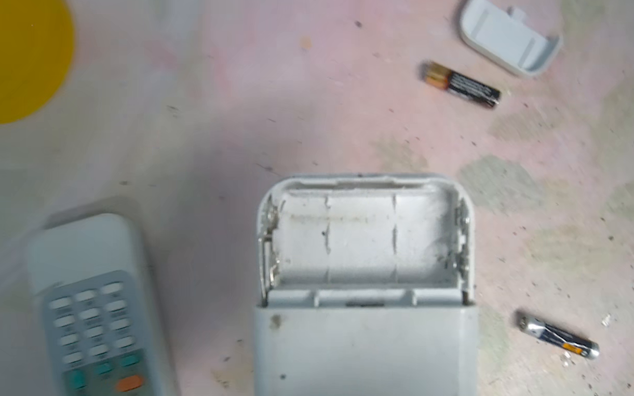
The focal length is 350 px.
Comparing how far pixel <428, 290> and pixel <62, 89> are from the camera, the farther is pixel <62, 89>.
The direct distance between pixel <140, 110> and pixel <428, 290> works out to 20.6 cm.
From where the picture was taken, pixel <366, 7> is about 22.5 cm away.
